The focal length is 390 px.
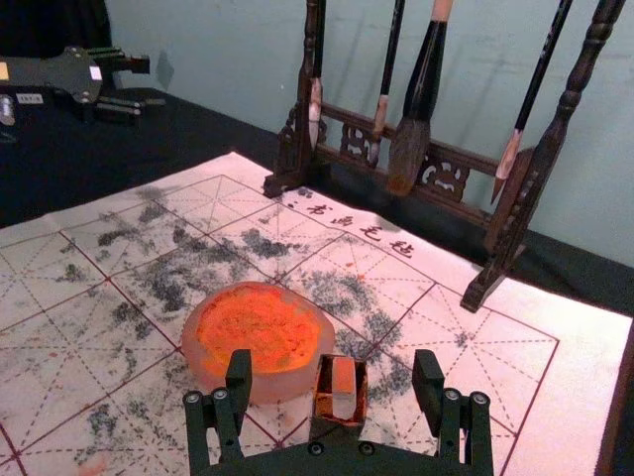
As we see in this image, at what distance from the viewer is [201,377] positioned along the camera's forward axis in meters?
0.24

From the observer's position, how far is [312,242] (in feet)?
1.26

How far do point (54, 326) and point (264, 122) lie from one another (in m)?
0.46

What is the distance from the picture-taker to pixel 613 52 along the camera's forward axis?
0.34 metres

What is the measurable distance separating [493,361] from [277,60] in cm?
50.6

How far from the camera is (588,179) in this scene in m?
0.38

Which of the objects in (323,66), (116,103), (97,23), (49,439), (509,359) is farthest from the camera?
(97,23)

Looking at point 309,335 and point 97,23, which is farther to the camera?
point 97,23

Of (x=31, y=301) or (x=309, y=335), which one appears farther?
(x=31, y=301)

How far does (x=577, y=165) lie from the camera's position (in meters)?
0.38

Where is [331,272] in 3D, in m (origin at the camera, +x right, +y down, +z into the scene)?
(0.015, 0.030, 0.345)

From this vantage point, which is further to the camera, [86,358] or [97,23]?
[97,23]

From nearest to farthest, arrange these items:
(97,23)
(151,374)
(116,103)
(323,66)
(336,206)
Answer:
(151,374)
(116,103)
(336,206)
(323,66)
(97,23)

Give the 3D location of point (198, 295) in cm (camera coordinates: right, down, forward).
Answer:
(-9.4, 4.6, 31.6)

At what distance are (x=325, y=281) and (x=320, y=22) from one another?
0.795ft

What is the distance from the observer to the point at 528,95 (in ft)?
0.87

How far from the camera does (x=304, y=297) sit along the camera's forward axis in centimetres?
31.8

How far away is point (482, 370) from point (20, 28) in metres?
1.01

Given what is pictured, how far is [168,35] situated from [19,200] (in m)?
0.47

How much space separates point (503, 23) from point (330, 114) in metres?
0.19

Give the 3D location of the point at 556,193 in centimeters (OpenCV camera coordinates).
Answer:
(25.2, -4.6, 40.3)

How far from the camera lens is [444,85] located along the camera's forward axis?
1.448 feet

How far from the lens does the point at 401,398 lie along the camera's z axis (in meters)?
0.25
